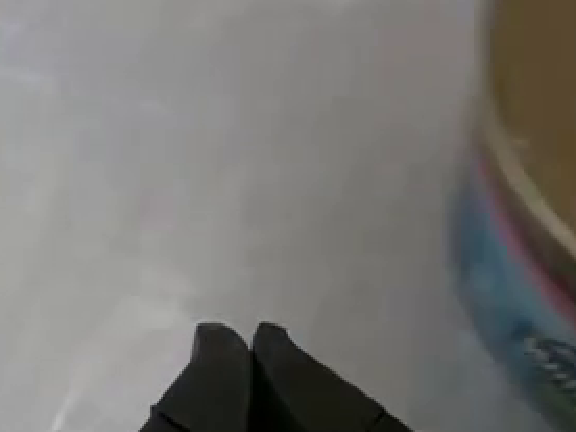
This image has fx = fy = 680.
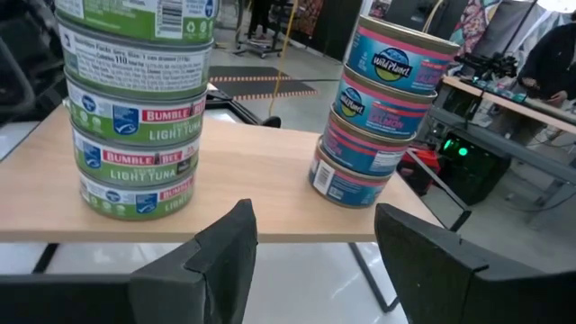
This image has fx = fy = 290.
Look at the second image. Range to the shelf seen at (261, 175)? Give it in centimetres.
It's roughly 30.3 centimetres from the lens.

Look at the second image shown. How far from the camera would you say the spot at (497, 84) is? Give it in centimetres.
The spot at (497, 84) sits about 257.9 centimetres away.

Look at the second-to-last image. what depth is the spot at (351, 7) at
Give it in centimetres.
Around 16.1 centimetres.

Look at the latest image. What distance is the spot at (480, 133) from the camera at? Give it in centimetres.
The depth is 244.8 centimetres.

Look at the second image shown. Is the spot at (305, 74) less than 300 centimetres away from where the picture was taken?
no

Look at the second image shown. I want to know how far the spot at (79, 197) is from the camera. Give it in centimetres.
It's roughly 21.5 centimetres from the lens.

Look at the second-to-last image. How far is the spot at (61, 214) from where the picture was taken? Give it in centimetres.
Approximately 13.5 centimetres.

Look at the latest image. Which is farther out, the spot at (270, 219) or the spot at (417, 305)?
The spot at (270, 219) is farther.

